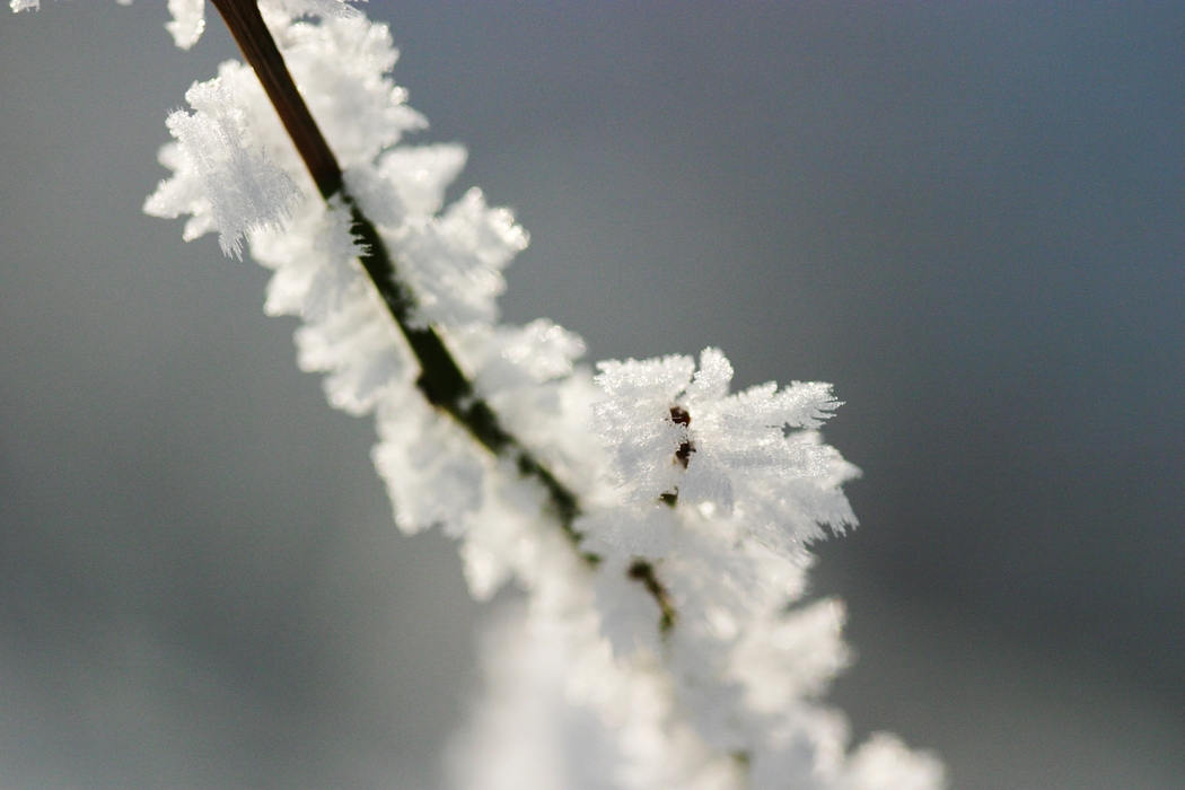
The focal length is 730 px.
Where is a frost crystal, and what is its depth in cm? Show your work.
Location: (220, 168)
Endpoints: (204, 82), (239, 256)
Apparent span = √((239 − 204)² + (256 − 82)²) = 177 px
Actual span ≈ 1.1 cm
Depth = focal length × actual span / apparent span = 730 × 1.1 / 177 = 4.5 cm
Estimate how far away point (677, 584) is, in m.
0.052
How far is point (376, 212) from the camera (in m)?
0.046
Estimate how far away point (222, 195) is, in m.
0.045
